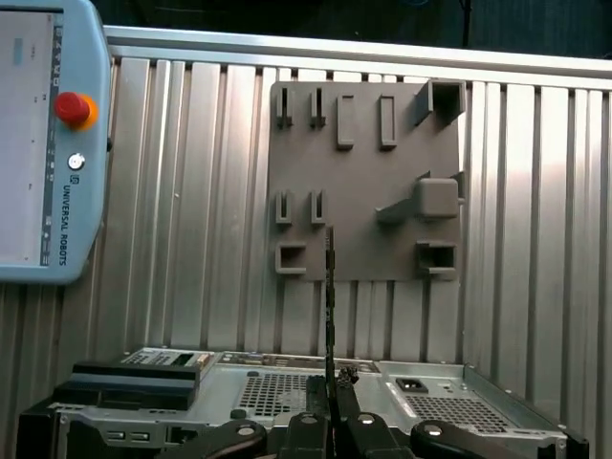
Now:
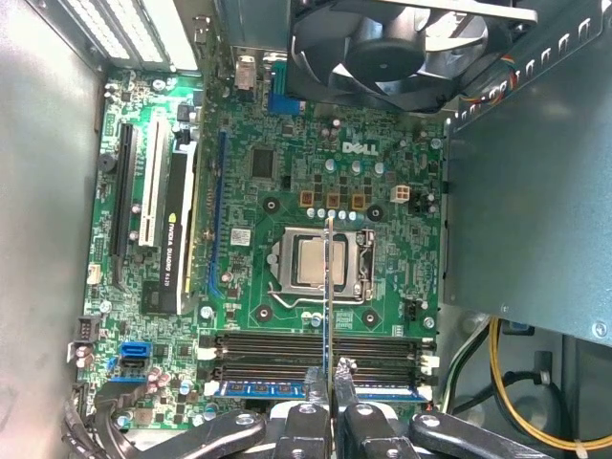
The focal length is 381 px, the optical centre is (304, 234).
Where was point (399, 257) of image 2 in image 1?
out of view
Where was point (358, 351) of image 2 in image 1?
out of view
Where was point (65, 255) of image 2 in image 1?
out of view
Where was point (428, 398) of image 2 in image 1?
out of view
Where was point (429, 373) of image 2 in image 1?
out of view
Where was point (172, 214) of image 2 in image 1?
out of view
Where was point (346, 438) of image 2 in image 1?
on the gripper
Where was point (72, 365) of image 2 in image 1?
out of view
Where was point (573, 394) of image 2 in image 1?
out of view
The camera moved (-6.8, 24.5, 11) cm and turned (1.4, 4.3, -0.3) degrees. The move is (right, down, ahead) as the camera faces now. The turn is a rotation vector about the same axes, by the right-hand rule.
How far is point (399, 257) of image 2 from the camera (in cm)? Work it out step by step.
In image 1: out of view, so can't triangulate
Estimated depth ≈ 27.7 cm
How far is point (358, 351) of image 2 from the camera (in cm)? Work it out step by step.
In image 1: out of view, so can't triangulate
Estimated depth ≈ 26.4 cm
